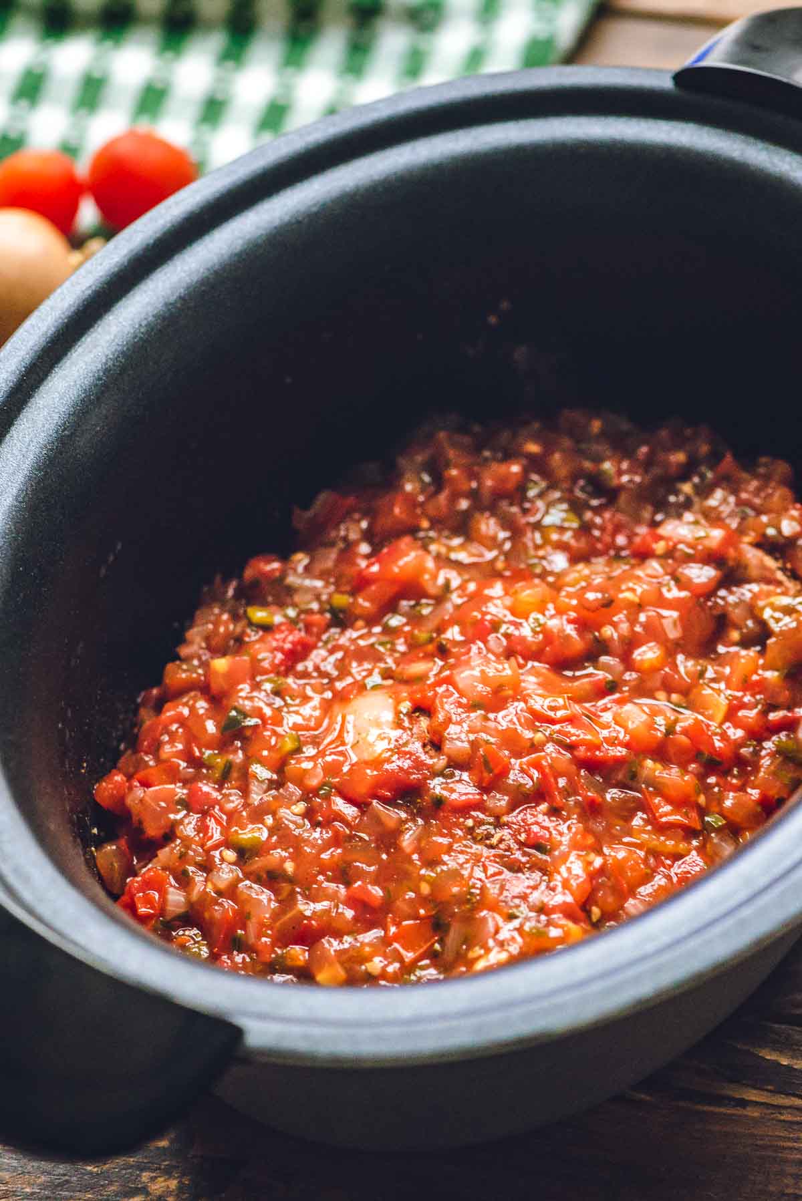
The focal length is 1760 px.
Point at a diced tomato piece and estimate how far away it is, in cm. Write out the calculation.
Position in the image: (402, 568)
Opposite edges: (362, 568), (436, 568)
Apparent size = 436 - 362 = 74 px
Actual size ≈ 1.8 cm
Distance = focal length × actual size / apparent size = 1760 × 1.8 / 74 = 42.8 cm
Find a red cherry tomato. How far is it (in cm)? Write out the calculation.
Position in the image: (137, 174)
Opposite edges: (95, 197), (184, 150)
Apparent size = √((184 - 95)² + (197 - 150)²) = 101 px
Actual size ≈ 3.1 cm
Distance = focal length × actual size / apparent size = 1760 × 3.1 / 101 = 54.0 cm
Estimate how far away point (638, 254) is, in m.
0.453
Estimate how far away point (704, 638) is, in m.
0.428
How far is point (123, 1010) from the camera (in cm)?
33.3
